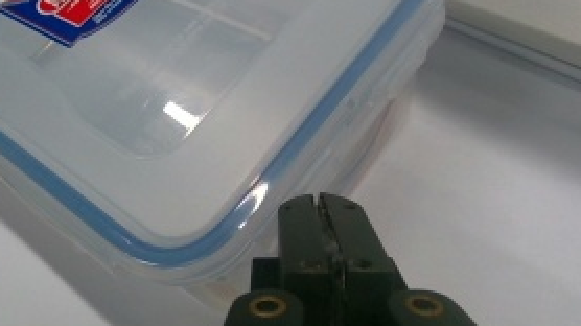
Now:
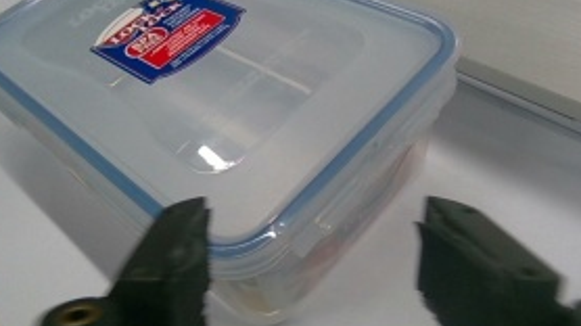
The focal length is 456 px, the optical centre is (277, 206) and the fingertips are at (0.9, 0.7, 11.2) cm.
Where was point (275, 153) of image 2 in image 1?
[231, 121]
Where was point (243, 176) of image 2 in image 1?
[192, 156]
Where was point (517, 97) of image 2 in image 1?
[521, 47]
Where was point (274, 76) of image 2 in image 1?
[224, 21]
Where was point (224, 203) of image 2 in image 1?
[172, 193]
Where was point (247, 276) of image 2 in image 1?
[212, 278]
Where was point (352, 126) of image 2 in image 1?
[322, 82]
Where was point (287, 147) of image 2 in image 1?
[245, 112]
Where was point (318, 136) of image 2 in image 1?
[282, 95]
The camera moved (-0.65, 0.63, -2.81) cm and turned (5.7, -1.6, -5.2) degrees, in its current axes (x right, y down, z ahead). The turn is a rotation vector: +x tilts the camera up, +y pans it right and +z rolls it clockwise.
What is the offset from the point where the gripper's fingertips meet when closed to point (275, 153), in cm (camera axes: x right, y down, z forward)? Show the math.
Same point in image 1: (231, 121)
Lens distortion: small
With the camera's turn undone = (231, 121) rotated by (-5.7, 1.6, 5.2) degrees = (250, 164)
Disparity in x = 250 - 275 = -25 px
Pixels from centre = 250 - 277 = -27 px
Depth = (focal length * move right - pixels from centre * move ahead) / disparity = (456 * (-0.65) - (-27) * (-2.81)) / (-25) = (-296.4 - 75.87) / (-25) = -372.27 / (-25) = 14.9 cm
Right of the camera = (x - centre x) * depth / focal length = (275 - 277) * 14.9 / 456 = -0.1 cm
Down from the camera = (y - centre y) * depth / focal length = (153 - 206) * 14.9 / 456 = -1.7 cm
From the fingertips = (right, down, depth) - fingertips = (-0.1, -1.7, 14.9) - (0.9, 0.7, 11.2) = (-1.0, -2.4, 3.7) cm
If I closed now, would that point be between the fingertips? no
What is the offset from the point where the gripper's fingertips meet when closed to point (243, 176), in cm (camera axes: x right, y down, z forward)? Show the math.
Same point in image 1: (192, 156)
Lens distortion: small
With the camera's turn undone = (192, 156) rotated by (-5.7, 1.6, 5.2) degrees = (208, 195)
Disparity in x = 208 - 243 = -35 px
Pixels from centre = 208 - 277 = -69 px
Depth = (focal length * move right - pixels from centre * move ahead) / disparity = (456 * (-0.65) - (-69) * (-2.81)) / (-35) = (-296.4 - 193.89) / (-35) = -490.29 / (-35) = 14.0 cm
Right of the camera = (x - centre x) * depth / focal length = (243 - 277) * 14.0 / 456 = -1.0 cm
Down from the camera = (y - centre y) * depth / focal length = (176 - 206) * 14.0 / 456 = -0.9 cm
From the fingertips = (right, down, depth) - fingertips = (-1.0, -0.9, 14.0) - (0.9, 0.7, 11.2) = (-1.9, -1.6, 2.8) cm
If I closed now, would that point be between the fingertips? no
